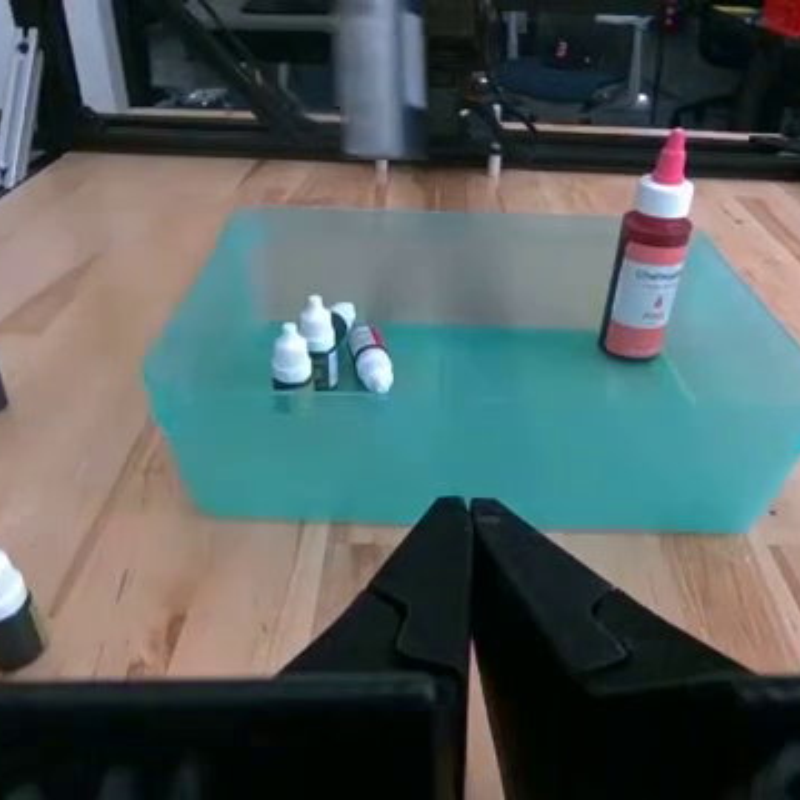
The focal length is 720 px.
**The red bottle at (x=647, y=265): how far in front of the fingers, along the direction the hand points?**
27.3cm along the approach axis.

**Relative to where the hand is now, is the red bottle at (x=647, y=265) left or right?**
Looks like right.

